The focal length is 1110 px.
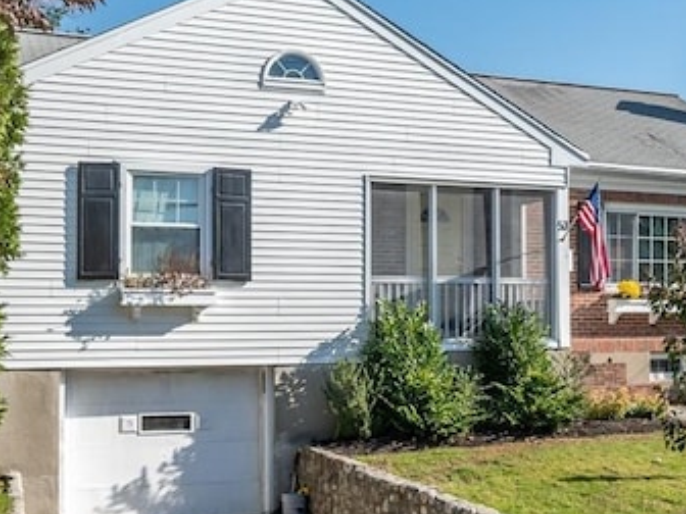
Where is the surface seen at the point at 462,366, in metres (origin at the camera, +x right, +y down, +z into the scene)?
(1.59, 1.45, 14.64)

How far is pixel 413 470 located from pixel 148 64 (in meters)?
5.82

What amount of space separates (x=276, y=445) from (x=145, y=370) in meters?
1.86

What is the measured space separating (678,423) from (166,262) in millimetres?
6459

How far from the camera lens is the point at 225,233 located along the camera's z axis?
13543mm

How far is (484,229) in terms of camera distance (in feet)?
53.6

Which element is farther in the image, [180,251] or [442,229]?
[442,229]

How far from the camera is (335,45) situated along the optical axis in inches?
566

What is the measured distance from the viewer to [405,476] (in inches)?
467

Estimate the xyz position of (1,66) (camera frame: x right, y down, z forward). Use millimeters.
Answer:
(-3271, -1838, 11031)

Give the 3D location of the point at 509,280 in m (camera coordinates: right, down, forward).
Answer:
(2.29, 0.32, 15.10)

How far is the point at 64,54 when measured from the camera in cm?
1322

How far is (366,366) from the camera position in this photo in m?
13.8

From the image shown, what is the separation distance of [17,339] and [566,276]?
7.14m

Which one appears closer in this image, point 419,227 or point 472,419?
point 472,419

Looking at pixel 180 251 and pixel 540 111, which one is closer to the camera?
pixel 180 251

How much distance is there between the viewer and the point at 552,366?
47.2 ft

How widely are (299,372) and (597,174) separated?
539 cm

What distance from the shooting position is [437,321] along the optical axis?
48.5ft

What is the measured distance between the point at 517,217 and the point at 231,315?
461 centimetres

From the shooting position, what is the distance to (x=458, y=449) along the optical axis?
512 inches
